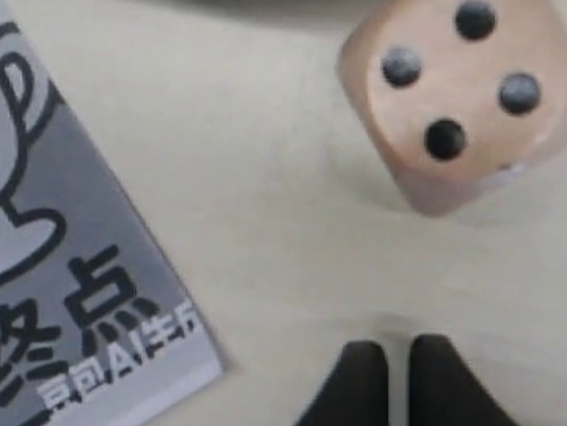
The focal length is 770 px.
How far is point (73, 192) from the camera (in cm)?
13.8
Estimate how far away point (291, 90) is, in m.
0.14
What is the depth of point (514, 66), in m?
0.10
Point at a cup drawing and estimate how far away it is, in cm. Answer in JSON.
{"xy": [7, 261], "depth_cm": 14.0}
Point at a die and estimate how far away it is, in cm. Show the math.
Position in the image: (470, 80)
Opposite edges: (369, 134), (563, 27)
Size in the image = √((563 - 369)² + (134 - 27)²) = 222 px
Physical size ≈ 2.9 cm
Depth = focal length × physical size / size in the image = 770 × 2.9 / 222 = 10.1 cm
